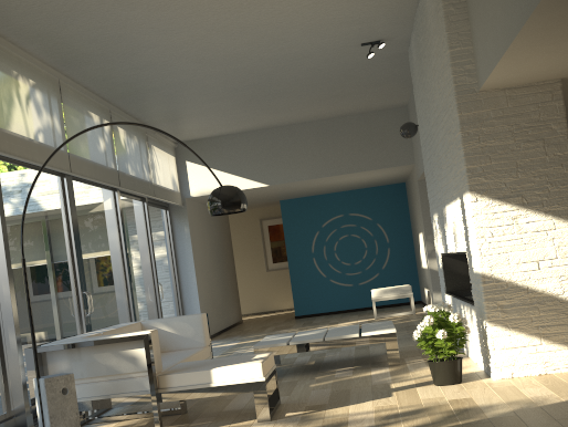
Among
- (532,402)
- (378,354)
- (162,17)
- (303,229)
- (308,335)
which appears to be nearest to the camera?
(532,402)

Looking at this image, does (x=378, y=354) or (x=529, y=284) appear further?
(x=378, y=354)

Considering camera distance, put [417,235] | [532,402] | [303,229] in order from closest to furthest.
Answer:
1. [532,402]
2. [417,235]
3. [303,229]

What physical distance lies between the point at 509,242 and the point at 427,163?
3.43m

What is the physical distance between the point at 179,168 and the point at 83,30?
23.1 feet

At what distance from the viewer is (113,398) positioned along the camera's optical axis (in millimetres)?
6183

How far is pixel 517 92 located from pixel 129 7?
289 cm

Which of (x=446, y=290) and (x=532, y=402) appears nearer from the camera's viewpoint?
(x=532, y=402)

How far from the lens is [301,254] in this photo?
18059mm

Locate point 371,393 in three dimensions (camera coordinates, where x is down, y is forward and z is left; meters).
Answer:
(1.25, 6.84, -0.61)

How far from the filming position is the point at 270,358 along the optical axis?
660 centimetres

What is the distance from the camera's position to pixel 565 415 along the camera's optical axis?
514cm

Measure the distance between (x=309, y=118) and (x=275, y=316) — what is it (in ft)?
21.4

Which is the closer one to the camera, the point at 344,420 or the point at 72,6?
the point at 344,420

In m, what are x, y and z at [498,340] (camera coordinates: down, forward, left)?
(0.86, 6.77, -1.45)

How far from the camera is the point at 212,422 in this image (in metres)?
6.37

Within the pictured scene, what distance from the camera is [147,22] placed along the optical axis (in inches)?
312

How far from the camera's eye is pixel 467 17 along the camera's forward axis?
6882mm

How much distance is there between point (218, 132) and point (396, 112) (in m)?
2.61

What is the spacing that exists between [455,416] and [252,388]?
51.3 inches

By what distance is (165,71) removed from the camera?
981 cm

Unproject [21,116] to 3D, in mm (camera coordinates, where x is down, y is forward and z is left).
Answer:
(-792, 7880, 2139)

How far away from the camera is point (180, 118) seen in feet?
41.9
